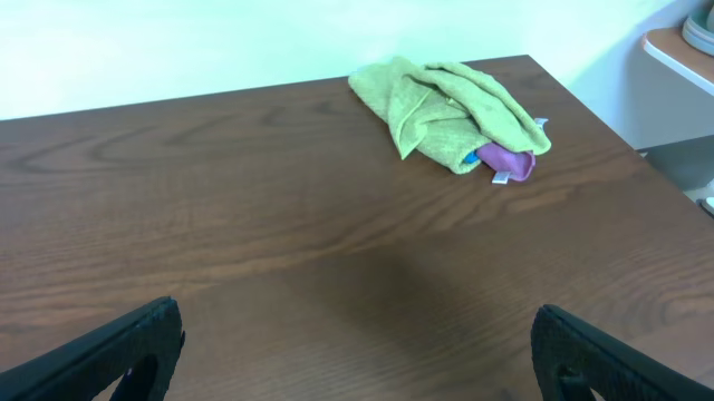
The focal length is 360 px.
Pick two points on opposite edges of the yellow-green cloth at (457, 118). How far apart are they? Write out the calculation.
Actual span ≈ 31.3 cm
Edge pixels: (353, 90), (549, 143)
Apparent span = √((549 - 353)² + (143 - 90)²) = 203 px
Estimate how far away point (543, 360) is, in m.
0.09
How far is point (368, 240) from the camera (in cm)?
43.5
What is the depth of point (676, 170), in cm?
150.0
